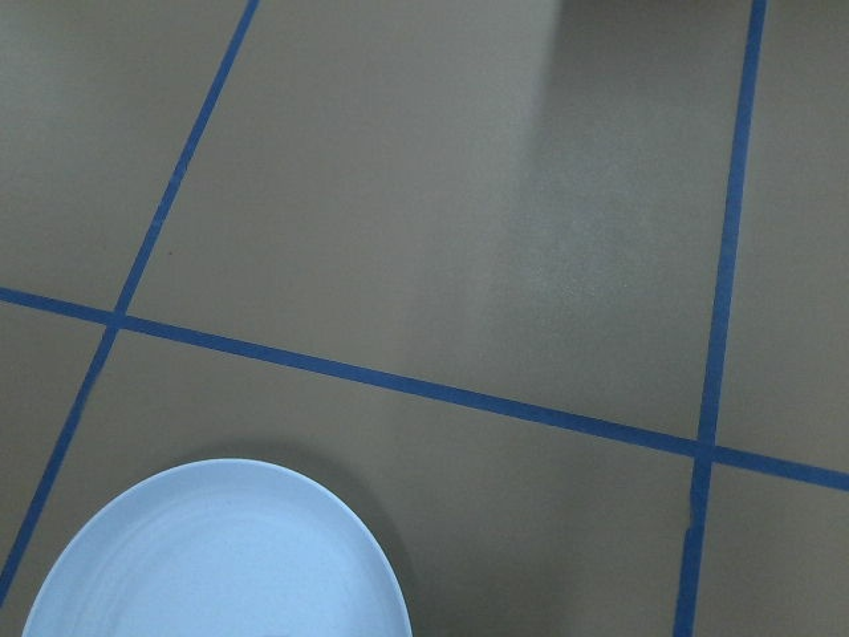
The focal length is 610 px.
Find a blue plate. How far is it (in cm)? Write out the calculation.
Position in the image: (219, 559)
Opposite edges: (66, 548), (380, 548)
Size in the image = 380 − 66 = 314 px
Actual size ≈ 18.9 cm
Distance = focal length × actual size ÷ size in the image = 610 × 18.9 ÷ 314 = 36.7 cm
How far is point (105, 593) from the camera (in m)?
0.366
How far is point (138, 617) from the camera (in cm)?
36.5
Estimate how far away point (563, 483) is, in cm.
36.6
